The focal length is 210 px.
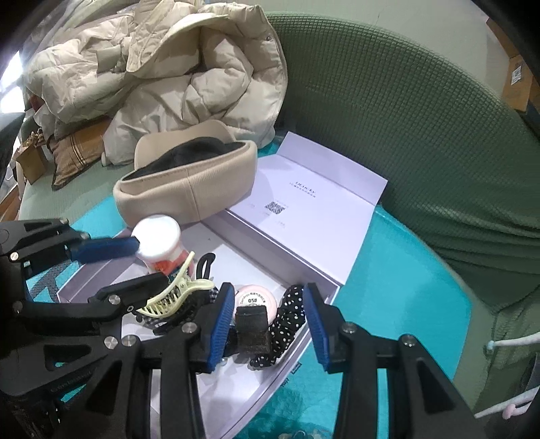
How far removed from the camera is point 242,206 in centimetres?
23.2

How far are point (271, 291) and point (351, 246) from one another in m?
0.105

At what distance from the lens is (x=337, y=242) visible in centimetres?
22.7

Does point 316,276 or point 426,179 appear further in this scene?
point 426,179

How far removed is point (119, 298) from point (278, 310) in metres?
0.151

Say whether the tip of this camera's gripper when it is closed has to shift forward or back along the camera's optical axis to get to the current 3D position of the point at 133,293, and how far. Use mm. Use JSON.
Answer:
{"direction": "back", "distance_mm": 27}

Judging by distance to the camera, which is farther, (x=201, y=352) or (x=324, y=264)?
(x=324, y=264)

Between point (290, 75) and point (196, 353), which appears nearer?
point (196, 353)

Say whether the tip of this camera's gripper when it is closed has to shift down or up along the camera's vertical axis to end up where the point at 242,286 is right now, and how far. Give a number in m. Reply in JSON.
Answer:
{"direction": "down", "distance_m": 0.023}

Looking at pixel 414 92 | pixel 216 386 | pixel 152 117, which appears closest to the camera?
pixel 216 386

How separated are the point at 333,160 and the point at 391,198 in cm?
13.1

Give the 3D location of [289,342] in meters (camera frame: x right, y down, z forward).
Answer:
(0.021, 0.103, 0.178)

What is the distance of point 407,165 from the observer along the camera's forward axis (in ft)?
0.931

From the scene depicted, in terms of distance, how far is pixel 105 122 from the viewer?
0.350 meters

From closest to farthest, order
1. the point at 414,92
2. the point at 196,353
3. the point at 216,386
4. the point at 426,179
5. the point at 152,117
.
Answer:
the point at 196,353 < the point at 216,386 < the point at 414,92 < the point at 426,179 < the point at 152,117

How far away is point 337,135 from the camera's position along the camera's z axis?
1.136 feet

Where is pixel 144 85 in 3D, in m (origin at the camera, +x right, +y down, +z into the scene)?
(-0.256, -0.308, 0.290)

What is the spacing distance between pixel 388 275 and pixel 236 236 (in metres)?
0.215

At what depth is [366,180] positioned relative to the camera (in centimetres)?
33.8

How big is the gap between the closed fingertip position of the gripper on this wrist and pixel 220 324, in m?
0.049

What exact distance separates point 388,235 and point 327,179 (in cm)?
15.3

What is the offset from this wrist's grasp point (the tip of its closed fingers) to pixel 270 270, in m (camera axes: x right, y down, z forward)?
(0.002, 0.005, 0.112)

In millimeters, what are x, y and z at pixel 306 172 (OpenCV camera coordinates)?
(70, -112, 363)

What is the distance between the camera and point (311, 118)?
1.180 ft

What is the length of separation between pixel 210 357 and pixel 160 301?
0.386 feet

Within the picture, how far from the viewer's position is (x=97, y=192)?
1.008 feet

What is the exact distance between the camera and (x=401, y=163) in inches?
11.45
